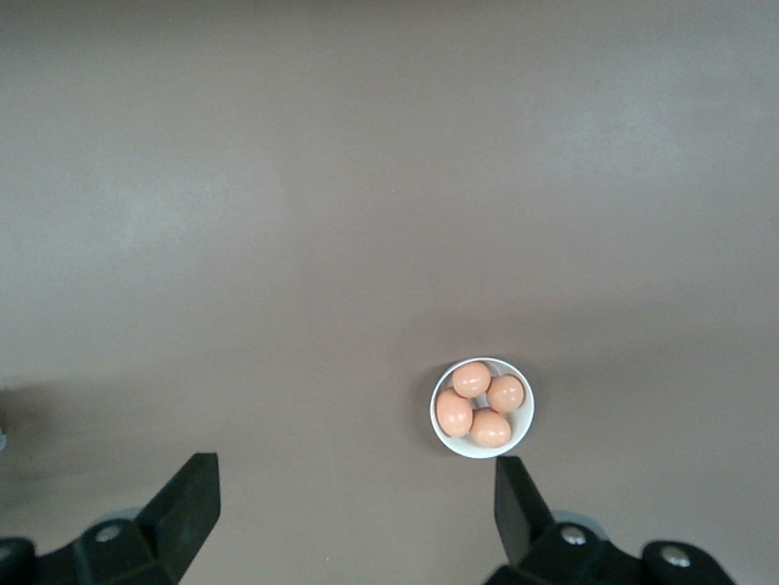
Must the end effector translate rightward to align with the bowl at (483, 405)? (yes/no)
Answer: yes
remaining TCP advance to the bowl at (483, 405)? Give it in mm. Leave out the unit.
Answer: 384
